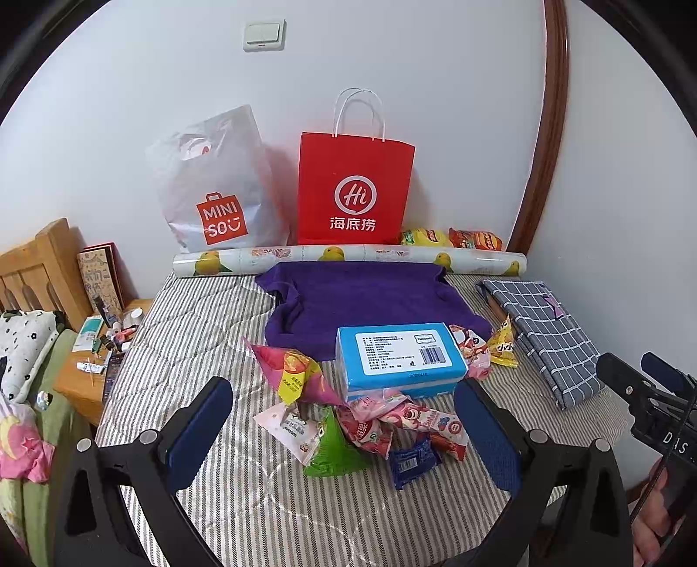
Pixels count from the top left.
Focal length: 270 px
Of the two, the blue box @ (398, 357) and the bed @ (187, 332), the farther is the bed.
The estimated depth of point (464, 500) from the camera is 221 millimeters.
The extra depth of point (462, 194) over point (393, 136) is 118 millimeters.
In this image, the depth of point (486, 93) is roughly 462 millimeters.
